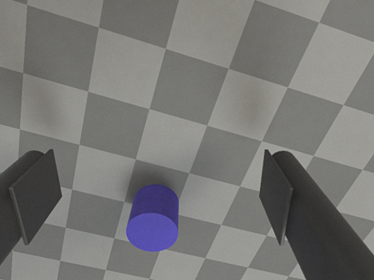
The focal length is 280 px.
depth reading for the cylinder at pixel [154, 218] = 130mm.
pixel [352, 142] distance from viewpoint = 138mm.
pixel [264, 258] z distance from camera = 174mm.
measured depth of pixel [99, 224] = 160mm.
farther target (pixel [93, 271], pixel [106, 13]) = Pixel [93, 271].
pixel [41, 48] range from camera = 117mm.
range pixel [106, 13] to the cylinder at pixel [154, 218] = 90mm.
